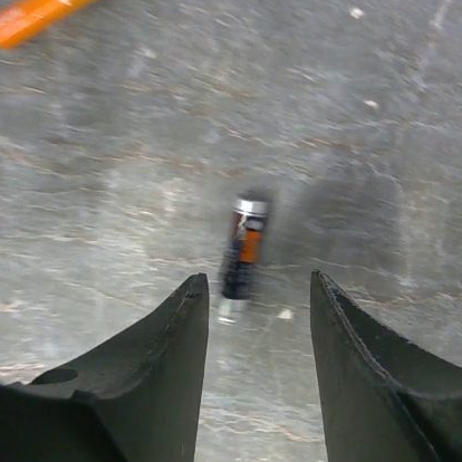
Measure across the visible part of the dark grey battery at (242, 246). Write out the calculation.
Real span ≈ 4.6 cm
Edges: (227, 319), (255, 191)
Span in pixels = sqrt((255 - 227)^2 + (319 - 191)^2) = 131 px
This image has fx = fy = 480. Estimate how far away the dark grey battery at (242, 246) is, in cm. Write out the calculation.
Depth = focal length * real span / span in pixels = 480 * 4.6 / 131 = 16.9 cm
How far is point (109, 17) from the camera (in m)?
0.15
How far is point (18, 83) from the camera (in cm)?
16.0
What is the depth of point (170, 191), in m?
0.16
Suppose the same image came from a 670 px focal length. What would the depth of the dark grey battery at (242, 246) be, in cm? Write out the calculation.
Depth = focal length * real span / span in pixels = 670 * 4.6 / 131 = 23.5 cm
